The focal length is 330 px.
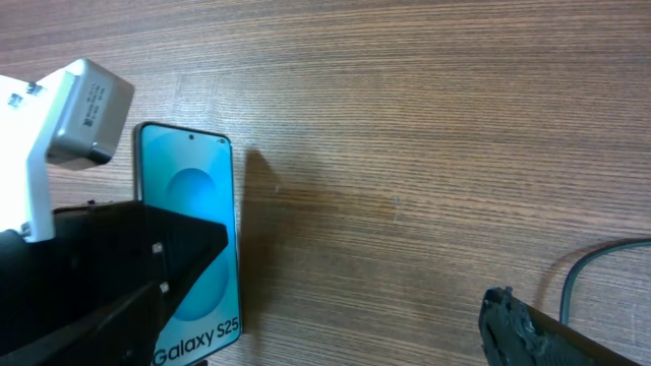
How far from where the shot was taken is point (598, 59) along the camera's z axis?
20.7 cm

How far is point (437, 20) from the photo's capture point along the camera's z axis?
23.6 centimetres

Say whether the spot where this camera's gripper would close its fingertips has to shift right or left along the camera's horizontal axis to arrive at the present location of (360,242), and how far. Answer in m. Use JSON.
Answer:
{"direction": "right", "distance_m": 0.026}

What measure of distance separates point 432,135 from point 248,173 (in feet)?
0.447

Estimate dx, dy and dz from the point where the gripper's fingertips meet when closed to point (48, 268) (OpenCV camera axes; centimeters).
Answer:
(-10.4, -0.2, 2.9)

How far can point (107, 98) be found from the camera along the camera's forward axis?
0.478ft

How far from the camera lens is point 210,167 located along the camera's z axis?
0.218 metres

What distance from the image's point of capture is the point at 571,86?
0.208 m

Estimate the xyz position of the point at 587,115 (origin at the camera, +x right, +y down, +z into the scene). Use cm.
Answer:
(16.5, -4.1, 20.3)

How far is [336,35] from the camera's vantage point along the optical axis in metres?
0.253

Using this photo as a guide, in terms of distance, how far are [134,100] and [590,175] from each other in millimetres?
348

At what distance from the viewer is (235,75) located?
26.9 centimetres

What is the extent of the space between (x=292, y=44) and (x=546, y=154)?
0.196 meters

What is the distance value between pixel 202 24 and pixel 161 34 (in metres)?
0.043

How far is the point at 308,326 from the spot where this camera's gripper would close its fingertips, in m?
0.143

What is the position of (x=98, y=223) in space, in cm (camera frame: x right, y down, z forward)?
(-8.7, 1.6, 12.7)

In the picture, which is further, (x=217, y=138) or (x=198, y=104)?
(x=198, y=104)

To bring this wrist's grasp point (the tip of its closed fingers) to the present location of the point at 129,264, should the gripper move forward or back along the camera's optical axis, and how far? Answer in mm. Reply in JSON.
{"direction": "forward", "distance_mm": 46}

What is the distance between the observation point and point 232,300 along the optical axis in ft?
0.741

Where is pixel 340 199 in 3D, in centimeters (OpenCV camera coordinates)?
(1.2, 1.2, 23.1)

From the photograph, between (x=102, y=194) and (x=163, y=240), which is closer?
(x=163, y=240)

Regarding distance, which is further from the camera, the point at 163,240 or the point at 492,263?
the point at 492,263

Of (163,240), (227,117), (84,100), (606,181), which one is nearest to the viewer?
(84,100)

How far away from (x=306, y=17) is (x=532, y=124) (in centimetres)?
18.2

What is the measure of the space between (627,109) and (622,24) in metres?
0.056

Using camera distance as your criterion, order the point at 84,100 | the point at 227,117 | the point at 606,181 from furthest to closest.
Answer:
the point at 227,117
the point at 606,181
the point at 84,100

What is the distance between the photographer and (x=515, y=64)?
0.218 meters
